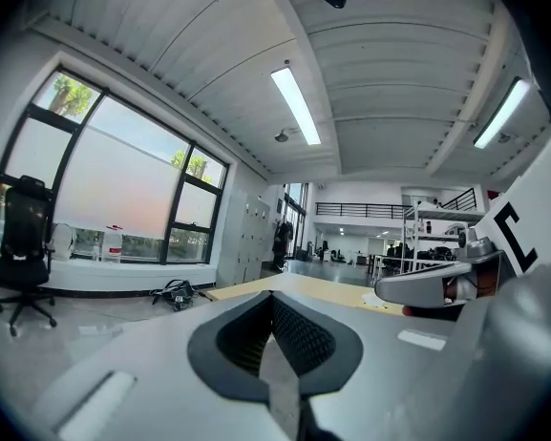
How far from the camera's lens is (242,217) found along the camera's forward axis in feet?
7.900

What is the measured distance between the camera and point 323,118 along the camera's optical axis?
1746mm

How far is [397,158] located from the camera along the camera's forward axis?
2.127m

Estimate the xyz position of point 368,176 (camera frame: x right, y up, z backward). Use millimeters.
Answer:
(1894, 907, -2620)

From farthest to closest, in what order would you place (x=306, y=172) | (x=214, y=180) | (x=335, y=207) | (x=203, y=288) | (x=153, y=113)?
(x=335, y=207) → (x=306, y=172) → (x=214, y=180) → (x=203, y=288) → (x=153, y=113)

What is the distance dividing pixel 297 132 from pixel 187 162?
186.6cm

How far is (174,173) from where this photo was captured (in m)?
1.927

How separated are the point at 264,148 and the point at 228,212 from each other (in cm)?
142.5

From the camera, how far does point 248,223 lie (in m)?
2.541

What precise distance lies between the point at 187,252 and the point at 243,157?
2109 millimetres

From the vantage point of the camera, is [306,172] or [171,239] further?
[306,172]

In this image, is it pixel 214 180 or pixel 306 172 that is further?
pixel 306 172

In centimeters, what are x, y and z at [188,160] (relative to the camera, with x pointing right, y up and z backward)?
(-144.0, 100.0, -208.6)

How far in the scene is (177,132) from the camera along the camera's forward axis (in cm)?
181.6

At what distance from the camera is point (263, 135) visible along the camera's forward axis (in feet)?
7.481

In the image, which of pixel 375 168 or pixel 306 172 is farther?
pixel 306 172

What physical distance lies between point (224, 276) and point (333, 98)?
308.7 centimetres

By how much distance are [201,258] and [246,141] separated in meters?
2.398

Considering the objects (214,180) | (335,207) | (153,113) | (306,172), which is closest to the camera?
(153,113)

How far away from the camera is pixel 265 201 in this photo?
378.2 cm

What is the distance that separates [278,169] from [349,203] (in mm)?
2801

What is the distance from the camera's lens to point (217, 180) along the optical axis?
8.985 feet

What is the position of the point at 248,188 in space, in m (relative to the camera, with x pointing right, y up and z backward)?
(-0.594, 0.716, -3.144)
